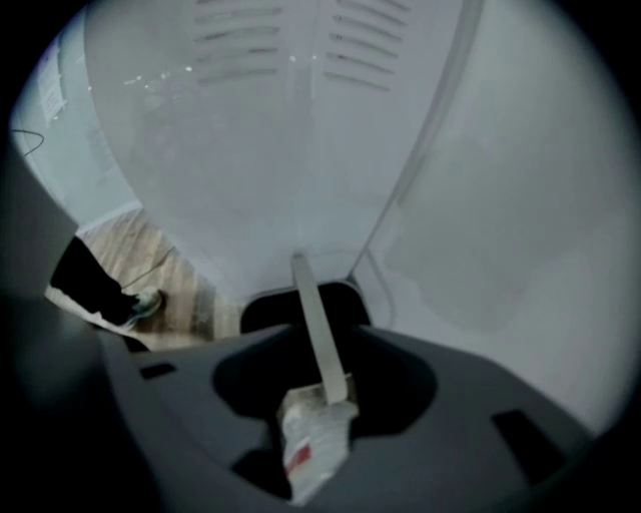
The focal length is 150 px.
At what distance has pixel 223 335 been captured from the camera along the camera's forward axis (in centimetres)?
42.7

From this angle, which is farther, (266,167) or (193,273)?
(193,273)

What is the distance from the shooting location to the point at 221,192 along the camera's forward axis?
110 millimetres

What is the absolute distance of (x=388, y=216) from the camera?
0.196 meters

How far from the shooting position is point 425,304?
17.1cm

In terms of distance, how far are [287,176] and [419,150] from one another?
0.433ft

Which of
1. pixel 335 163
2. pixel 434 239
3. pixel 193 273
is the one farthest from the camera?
pixel 193 273

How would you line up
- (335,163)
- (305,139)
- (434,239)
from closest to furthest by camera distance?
(305,139) → (335,163) → (434,239)

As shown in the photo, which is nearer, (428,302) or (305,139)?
(305,139)

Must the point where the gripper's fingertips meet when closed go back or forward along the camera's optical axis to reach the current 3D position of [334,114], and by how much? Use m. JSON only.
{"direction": "back", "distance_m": 0.023}

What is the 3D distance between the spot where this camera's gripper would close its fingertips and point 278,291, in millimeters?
222

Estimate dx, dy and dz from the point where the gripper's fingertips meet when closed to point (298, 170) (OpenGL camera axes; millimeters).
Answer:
(-13, 122, -9)

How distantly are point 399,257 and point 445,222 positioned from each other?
84 millimetres

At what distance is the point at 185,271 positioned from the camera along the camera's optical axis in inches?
20.27

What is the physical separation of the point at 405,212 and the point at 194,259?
28.6cm

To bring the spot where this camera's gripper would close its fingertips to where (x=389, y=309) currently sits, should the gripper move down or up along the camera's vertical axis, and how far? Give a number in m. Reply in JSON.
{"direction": "down", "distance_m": 0.044}

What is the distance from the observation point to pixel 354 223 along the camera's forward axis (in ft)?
0.630

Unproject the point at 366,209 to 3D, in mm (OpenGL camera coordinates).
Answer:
(53, 53, -175)

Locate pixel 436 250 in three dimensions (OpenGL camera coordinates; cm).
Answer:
(12.9, 0.3, -14.8)

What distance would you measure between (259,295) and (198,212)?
0.228m

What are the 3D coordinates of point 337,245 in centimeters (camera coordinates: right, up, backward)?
(2.2, 1.1, -22.6)

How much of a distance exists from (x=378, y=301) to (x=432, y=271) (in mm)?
134

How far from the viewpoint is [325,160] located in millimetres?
113

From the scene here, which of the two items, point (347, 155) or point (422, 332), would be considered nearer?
point (347, 155)

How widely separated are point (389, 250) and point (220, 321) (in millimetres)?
568

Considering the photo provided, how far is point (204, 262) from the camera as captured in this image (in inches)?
7.03

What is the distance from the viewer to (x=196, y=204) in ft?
0.363
